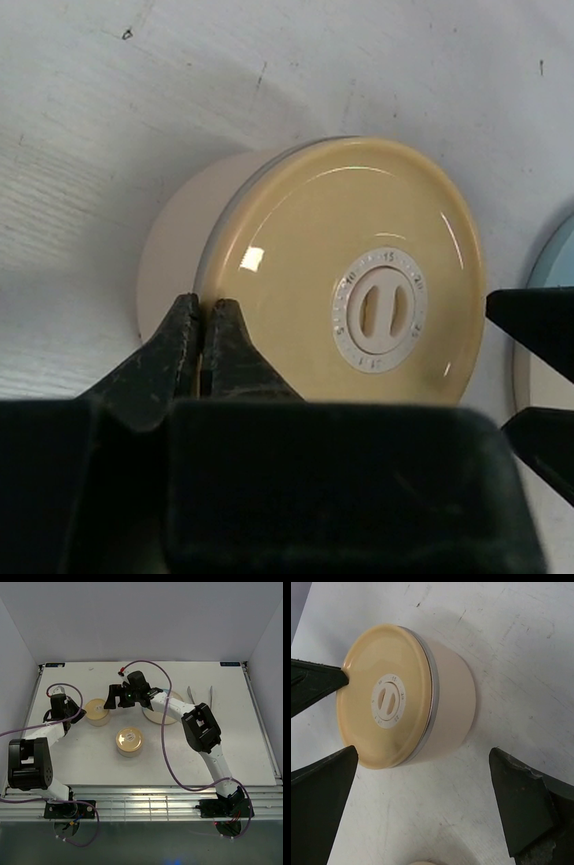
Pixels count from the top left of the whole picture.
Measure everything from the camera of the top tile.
**Question:** How far does the hand need to go straight ahead to be even with the pale lid at pixel x=343, y=280? [cm]
**Answer:** 1.7 cm

**Question:** Is the pale lid at pixel x=343, y=280 on the left or right of the gripper as seen in the photo?
[A] right
[B] left
**Answer:** A

